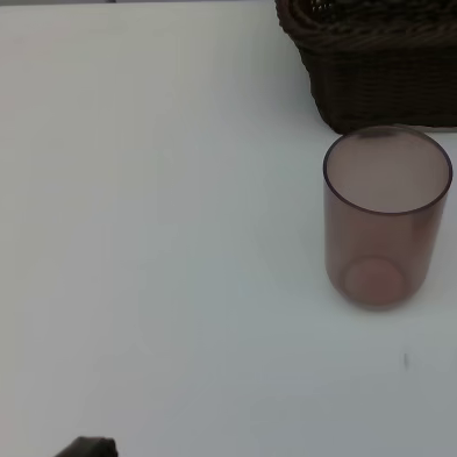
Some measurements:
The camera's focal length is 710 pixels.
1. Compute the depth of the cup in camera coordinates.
About 365mm.
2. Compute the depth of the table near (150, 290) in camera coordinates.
About 462mm.
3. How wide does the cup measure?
About 64mm.
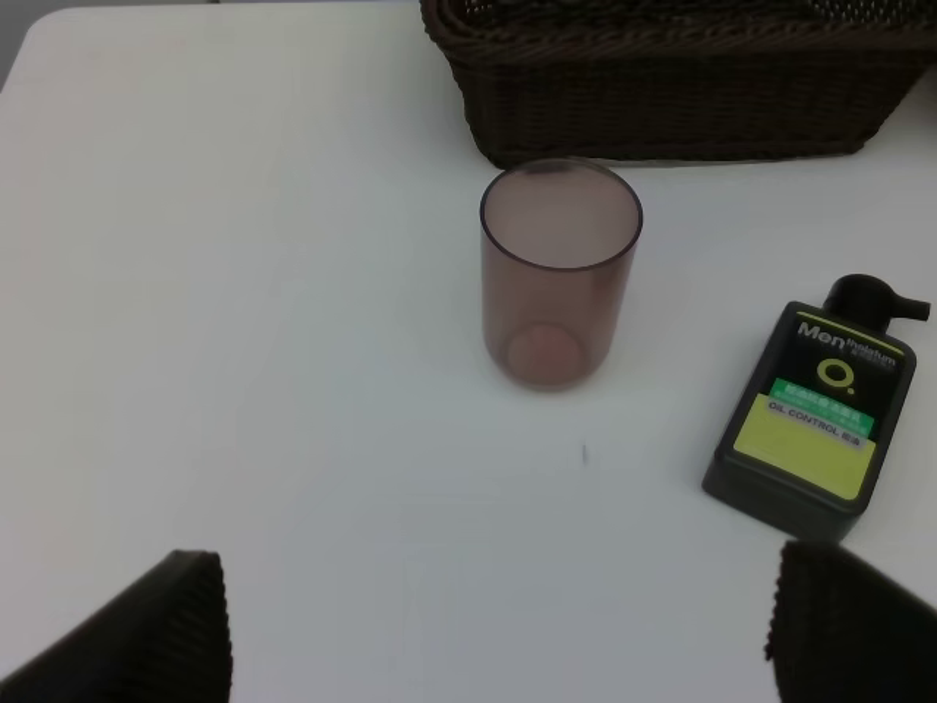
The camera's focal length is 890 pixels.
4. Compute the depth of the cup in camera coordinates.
About 367mm.
